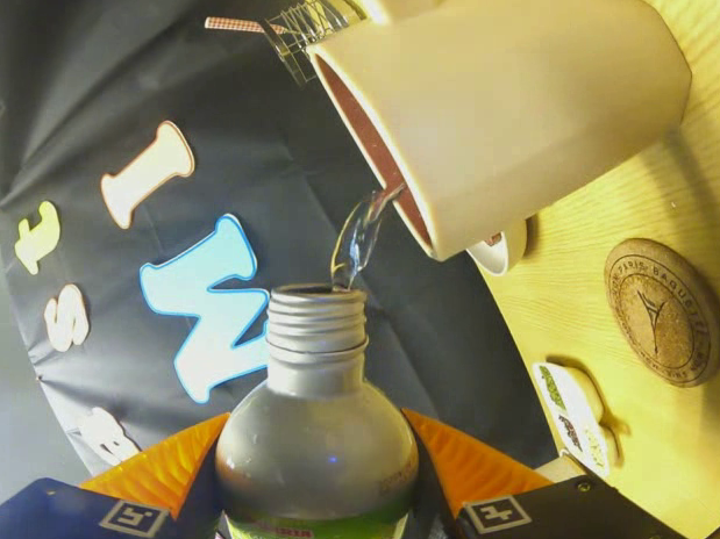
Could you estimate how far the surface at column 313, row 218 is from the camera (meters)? 0.687 meters
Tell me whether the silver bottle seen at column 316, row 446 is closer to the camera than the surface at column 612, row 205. yep
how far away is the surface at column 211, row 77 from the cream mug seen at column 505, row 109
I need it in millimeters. 934 millimeters
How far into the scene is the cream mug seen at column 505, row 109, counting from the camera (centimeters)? 6.9 centimeters
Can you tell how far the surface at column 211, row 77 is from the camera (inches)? 30.0 inches
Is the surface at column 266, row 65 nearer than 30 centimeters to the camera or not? nope
